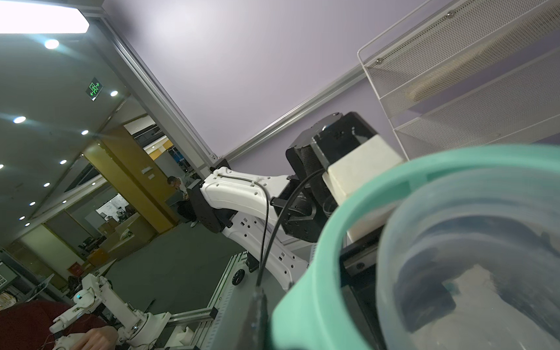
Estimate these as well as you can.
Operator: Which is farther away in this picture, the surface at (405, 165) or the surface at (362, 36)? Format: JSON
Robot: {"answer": "surface at (362, 36)"}
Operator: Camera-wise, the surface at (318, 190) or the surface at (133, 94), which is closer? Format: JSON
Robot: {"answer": "surface at (318, 190)"}
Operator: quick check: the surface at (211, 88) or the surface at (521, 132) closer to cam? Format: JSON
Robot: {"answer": "surface at (521, 132)"}
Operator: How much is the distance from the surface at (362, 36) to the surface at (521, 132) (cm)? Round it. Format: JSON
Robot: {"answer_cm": 34}
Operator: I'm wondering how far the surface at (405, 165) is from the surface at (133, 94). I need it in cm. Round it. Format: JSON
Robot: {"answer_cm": 85}
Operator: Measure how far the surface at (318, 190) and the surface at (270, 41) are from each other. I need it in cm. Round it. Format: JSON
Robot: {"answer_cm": 46}
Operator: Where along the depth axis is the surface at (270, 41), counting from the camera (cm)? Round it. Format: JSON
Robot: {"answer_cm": 56}
